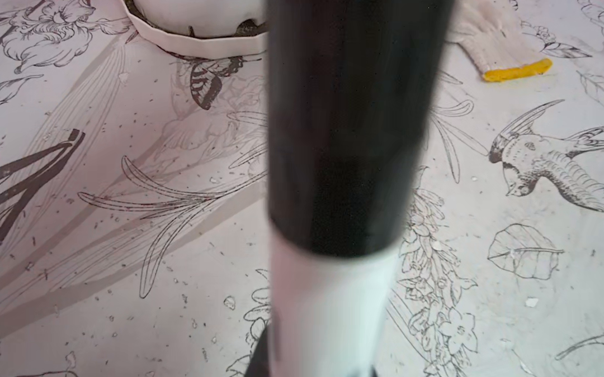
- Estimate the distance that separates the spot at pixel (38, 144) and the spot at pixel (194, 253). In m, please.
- 0.121 m
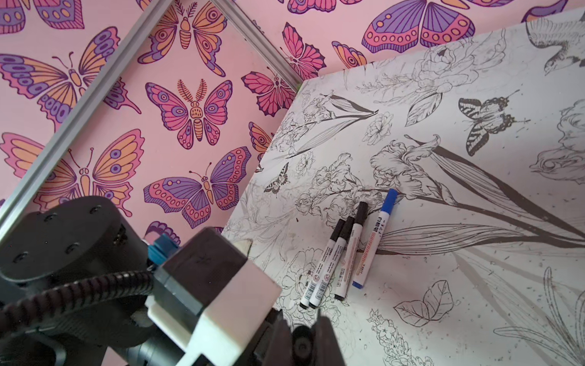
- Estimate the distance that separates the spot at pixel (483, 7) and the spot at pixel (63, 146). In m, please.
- 0.791 m
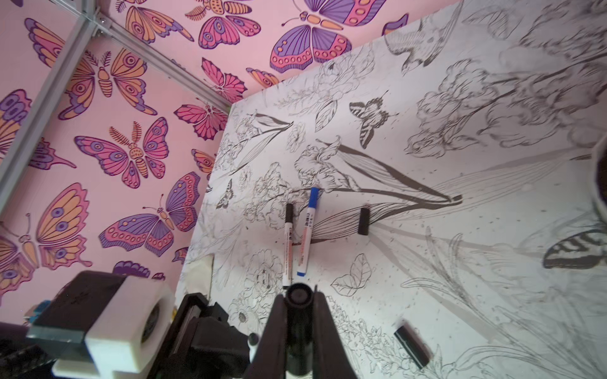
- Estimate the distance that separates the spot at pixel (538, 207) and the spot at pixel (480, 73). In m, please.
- 0.160 m
